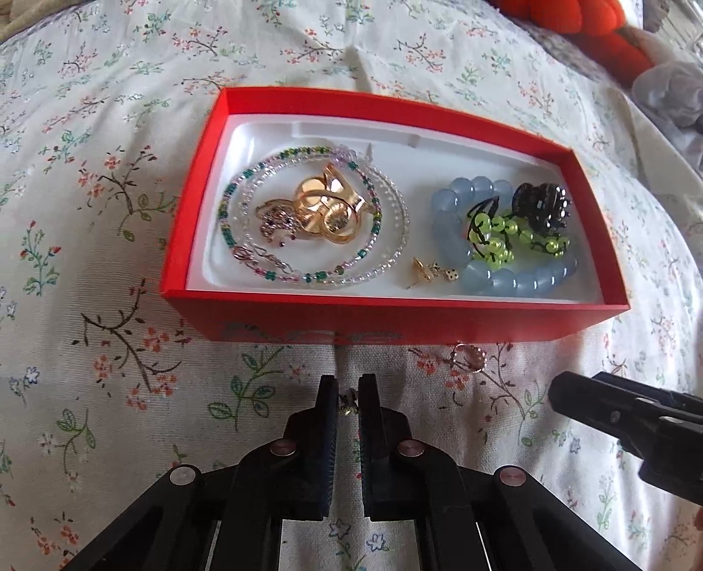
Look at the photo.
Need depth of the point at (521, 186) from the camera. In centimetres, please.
Around 12.2 cm
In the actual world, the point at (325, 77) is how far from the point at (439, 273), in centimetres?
Around 18.8 cm
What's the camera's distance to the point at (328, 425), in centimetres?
Around 8.8 cm
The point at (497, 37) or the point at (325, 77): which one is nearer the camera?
The point at (325, 77)
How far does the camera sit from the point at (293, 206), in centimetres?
Around 11.2 cm
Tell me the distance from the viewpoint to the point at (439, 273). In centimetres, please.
Around 11.4 cm
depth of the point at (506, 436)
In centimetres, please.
Around 12.9 cm
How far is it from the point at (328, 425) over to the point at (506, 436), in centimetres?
Around 9.3 cm
